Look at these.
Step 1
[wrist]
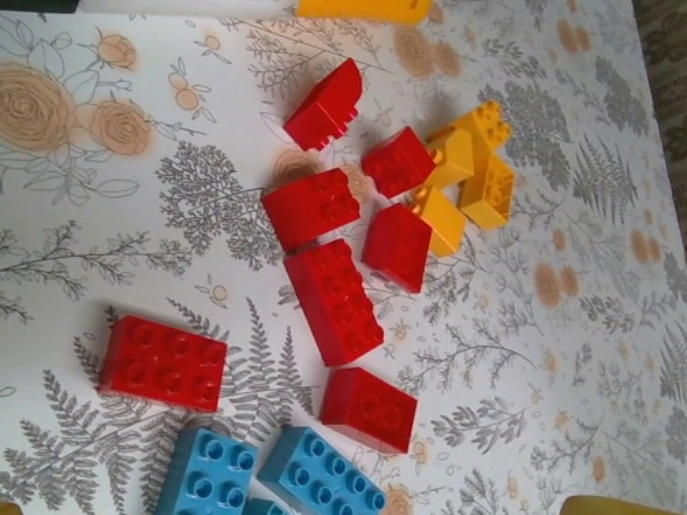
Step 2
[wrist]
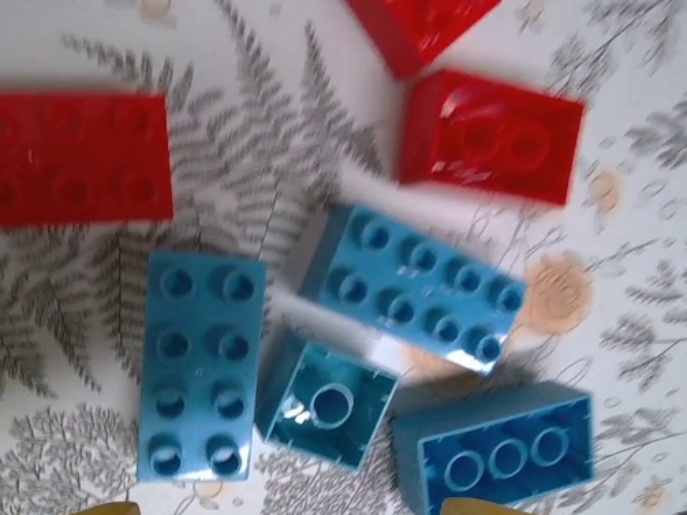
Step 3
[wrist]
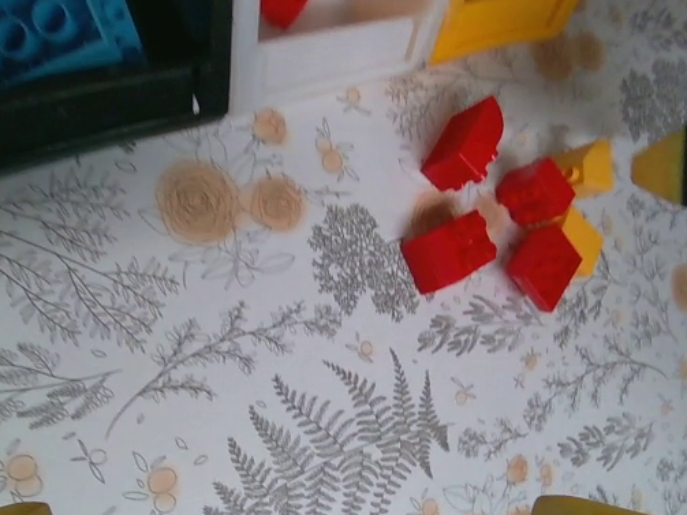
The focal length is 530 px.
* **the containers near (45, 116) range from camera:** 0.187 metres
